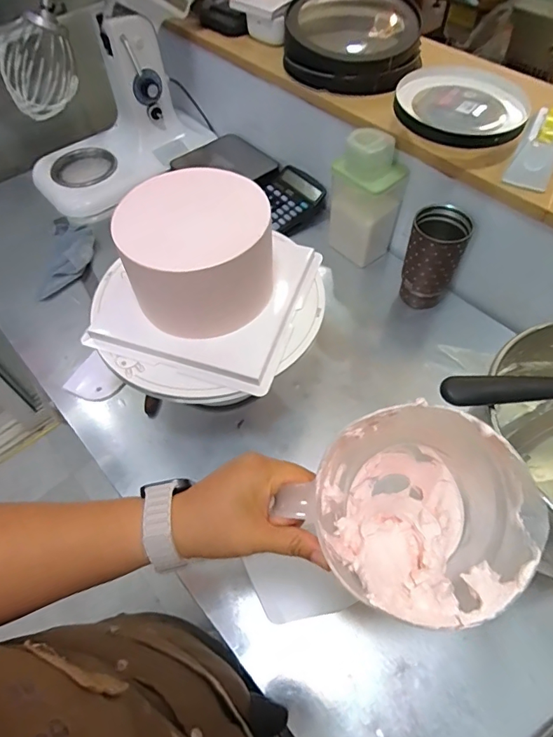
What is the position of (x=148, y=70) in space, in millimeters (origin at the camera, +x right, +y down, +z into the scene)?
(-238, -555, 840)

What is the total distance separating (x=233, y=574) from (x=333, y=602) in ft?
0.43

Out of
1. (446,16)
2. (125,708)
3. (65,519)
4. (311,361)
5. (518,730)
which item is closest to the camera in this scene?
(125,708)

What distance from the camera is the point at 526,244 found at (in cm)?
62.5

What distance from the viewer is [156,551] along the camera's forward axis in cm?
31.8

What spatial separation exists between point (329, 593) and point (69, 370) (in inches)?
19.05

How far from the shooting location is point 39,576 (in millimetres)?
315

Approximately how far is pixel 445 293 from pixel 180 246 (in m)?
0.49

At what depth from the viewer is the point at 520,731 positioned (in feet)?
1.45

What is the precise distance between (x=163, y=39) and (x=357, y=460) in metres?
0.86

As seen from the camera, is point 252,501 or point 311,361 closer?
point 252,501

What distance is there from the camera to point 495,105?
0.63m

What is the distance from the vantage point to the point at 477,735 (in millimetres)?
442

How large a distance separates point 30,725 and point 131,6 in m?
0.98

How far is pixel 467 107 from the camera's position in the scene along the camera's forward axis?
24.71 inches

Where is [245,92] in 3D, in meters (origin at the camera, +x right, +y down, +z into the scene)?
(-0.058, -0.523, 0.855)

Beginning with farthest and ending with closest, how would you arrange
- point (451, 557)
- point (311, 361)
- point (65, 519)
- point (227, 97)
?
point (227, 97), point (311, 361), point (451, 557), point (65, 519)

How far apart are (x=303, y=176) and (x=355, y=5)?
29.1 centimetres

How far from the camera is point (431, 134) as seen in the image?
2.000 feet

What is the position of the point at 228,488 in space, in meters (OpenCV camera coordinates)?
(-0.033, 0.084, 0.313)

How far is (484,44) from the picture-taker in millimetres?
2009

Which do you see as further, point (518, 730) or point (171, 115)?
point (171, 115)

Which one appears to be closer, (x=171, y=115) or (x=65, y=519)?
(x=65, y=519)
